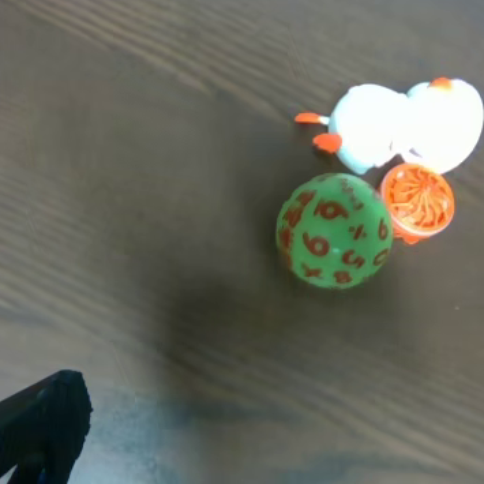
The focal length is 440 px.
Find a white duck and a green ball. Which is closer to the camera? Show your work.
White duck: at (386, 123), depth ≈ 27.6 cm
Green ball: at (334, 232), depth ≈ 22.8 cm
Comparison: 22.8 < 27.6
Answer: green ball
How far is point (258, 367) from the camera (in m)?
0.26
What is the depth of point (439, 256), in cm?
30.8
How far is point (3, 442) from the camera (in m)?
0.07
